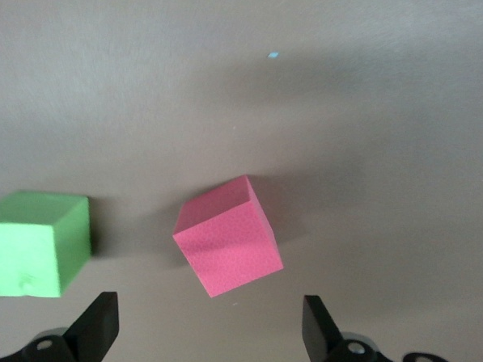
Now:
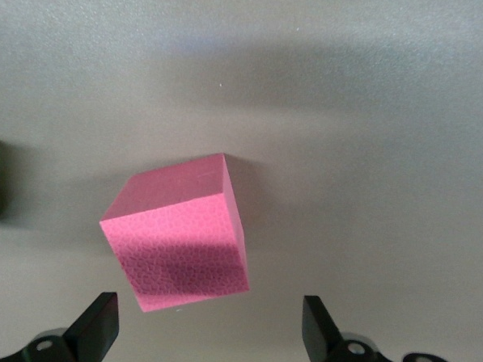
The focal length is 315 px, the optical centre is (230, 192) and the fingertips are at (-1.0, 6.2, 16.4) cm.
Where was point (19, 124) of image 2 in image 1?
[101, 182]
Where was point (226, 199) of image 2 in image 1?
[253, 204]
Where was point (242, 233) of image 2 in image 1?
[270, 227]
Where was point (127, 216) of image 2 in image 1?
[190, 229]
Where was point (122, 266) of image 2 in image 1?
[191, 264]
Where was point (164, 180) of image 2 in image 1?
[208, 200]
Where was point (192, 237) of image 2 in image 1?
[236, 235]
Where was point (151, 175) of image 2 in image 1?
[198, 200]
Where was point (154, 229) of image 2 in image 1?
[209, 234]
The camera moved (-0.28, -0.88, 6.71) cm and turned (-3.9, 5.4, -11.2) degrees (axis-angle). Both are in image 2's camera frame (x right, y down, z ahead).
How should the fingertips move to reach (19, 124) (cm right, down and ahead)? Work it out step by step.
In image 1: (101, 182)
Lens distortion: small
With the camera's turn undone = (101, 182) rotated by (3.9, -5.4, 11.2) degrees = (71, 130)
Disparity in x = 71 − 19 = 52 px
Pixels from centre = 71 − 230 = -159 px
Depth = (focal length × move right − pixels from centre × move ahead) ÷ disparity = (315 × (-0.28) − (-159) × 6.71) ÷ 52 = (-88.2 − (-1066.89)) ÷ 52 = 978.69 ÷ 52 = 18.8 cm
Right of the camera ≈ -12.8 cm
Down from the camera ≈ -4.1 cm
Offset = (right, down, depth) − fingertips = (-12.8, -4.1, 18.8) − (-1.0, 6.2, 16.4) = (-11.8, -10.3, 2.4) cm
Between the fingers? no
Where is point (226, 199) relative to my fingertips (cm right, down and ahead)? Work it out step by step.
In image 1: (253, 204)
Lens distortion: small
With the camera's turn undone = (253, 204) rotated by (3.9, -5.4, 11.2) degrees = (223, 184)
Disparity in y = 184 − 199 = -15 px
Pixels from centre = 184 − 192 = -8 px
Depth = (focal length × move down − pixels from centre × move ahead) ÷ disparity = (315 × (-0.88) − (-8) × 6.71) ÷ (-15) = (-277.2 − (-53.68)) ÷ (-15) = -223.52 ÷ (-15) = 14.9 cm
Right of the camera = (x − centre x) × depth ÷ focal length = (226 − 230) × 14.9 ÷ 315 = -0.2 cm
Down from the camera = (y − centre y) × depth ÷ focal length = (199 − 192) × 14.9 ÷ 315 = 0.3 cm
Offset = (right, down, depth) − fingertips = (-0.2, 0.3, 14.9) − (-1.0, 6.2, 16.4) = (0.8, -5.9, -1.5) cm
Between the fingers? no
